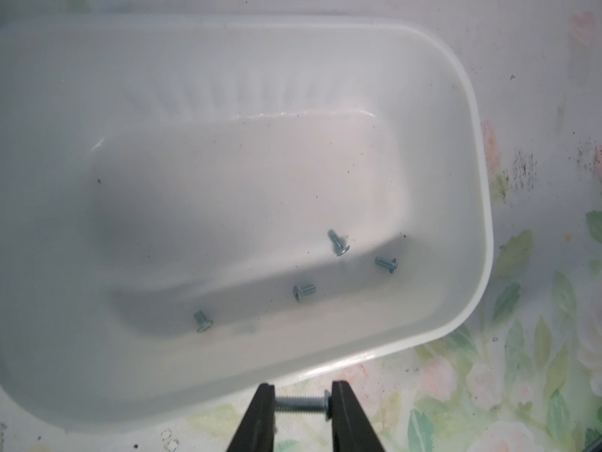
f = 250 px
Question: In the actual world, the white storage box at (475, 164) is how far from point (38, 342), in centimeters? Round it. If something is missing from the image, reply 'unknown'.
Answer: ~23 cm

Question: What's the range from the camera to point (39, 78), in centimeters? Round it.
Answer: ~12 cm

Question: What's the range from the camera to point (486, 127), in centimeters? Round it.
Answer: ~23 cm

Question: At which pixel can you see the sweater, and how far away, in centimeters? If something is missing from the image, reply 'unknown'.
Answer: unknown

